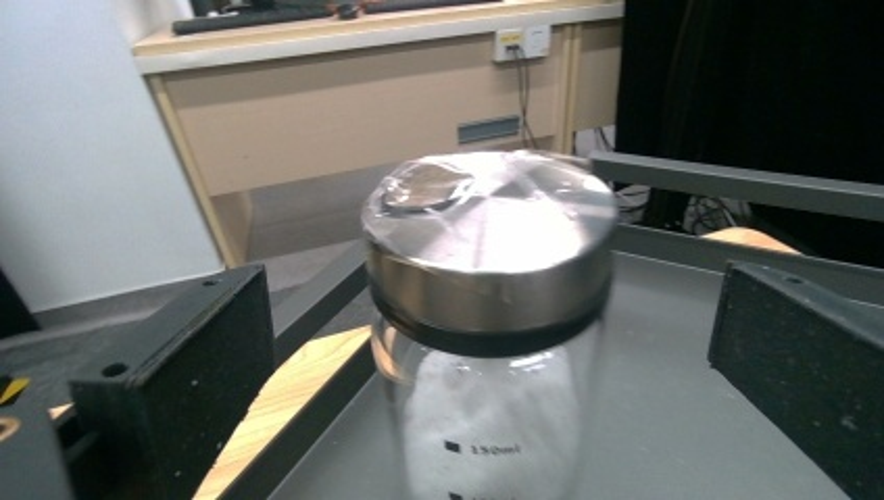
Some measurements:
The width across the jar lid works out to 48 mm.
